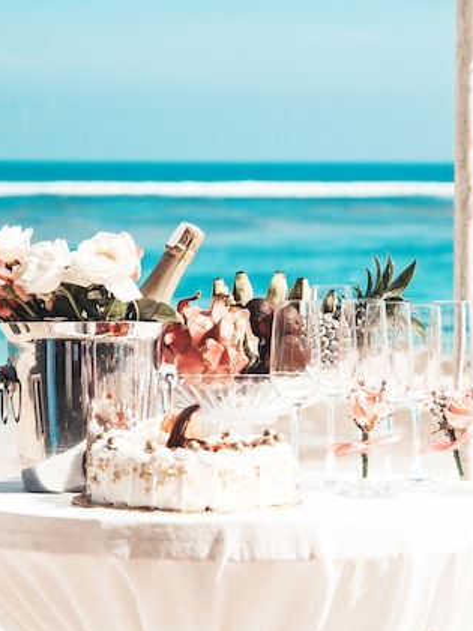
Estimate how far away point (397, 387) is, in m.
2.557
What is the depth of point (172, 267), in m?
2.773
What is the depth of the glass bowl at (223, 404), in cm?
271.3
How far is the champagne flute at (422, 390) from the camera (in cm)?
255.7
